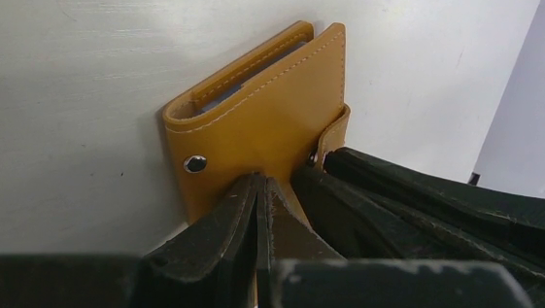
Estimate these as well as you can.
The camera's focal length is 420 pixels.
1. The surface at (x=524, y=189) is how far from the camera?
Options: 0.658 metres | 0.311 metres | 1.391 metres | 2.941 metres
0.658 metres
2. For the surface at (x=504, y=254) and the surface at (x=500, y=164), whose distance to the camera is larger?
Options: the surface at (x=500, y=164) | the surface at (x=504, y=254)
the surface at (x=500, y=164)
3. the surface at (x=271, y=159) further from lens than the surface at (x=396, y=62)
Options: Yes | No
No
4. Work out which of the surface at (x=199, y=70) and the surface at (x=425, y=12) is closer to the camera.
Options: the surface at (x=425, y=12) | the surface at (x=199, y=70)
the surface at (x=199, y=70)
5. If you measured straight from the surface at (x=199, y=70) to the surface at (x=271, y=159) with a ruler, what would you get?
Options: 0.043 metres | 0.082 metres
0.043 metres
